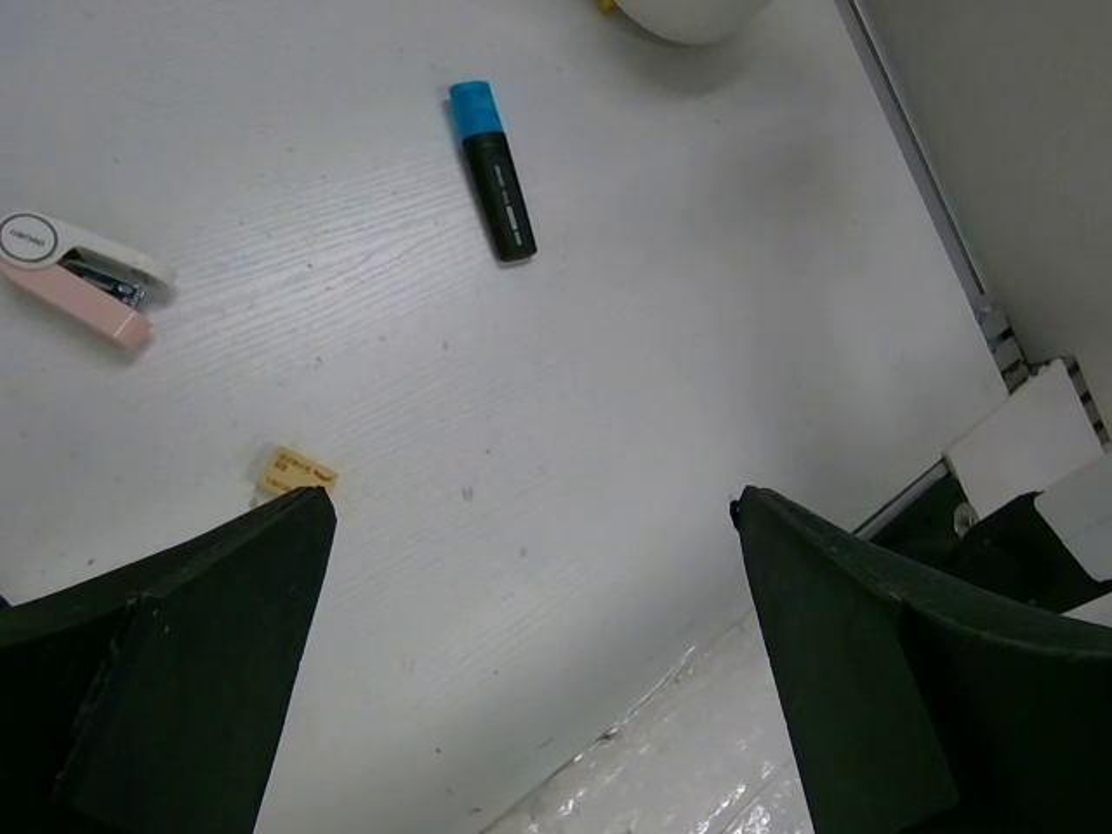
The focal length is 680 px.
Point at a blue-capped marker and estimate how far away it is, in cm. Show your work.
Position in the image: (489, 157)
Edge pixels: (466, 81), (519, 259)
Size in the image = √((519 − 466)² + (259 − 81)²) = 186 px
Physical size ≈ 10.7 cm
Depth = focal length × physical size / size in the image = 680 × 10.7 / 186 = 39.1 cm
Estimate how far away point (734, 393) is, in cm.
46.1
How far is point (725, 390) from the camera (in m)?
0.46
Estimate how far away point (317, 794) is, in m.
0.33
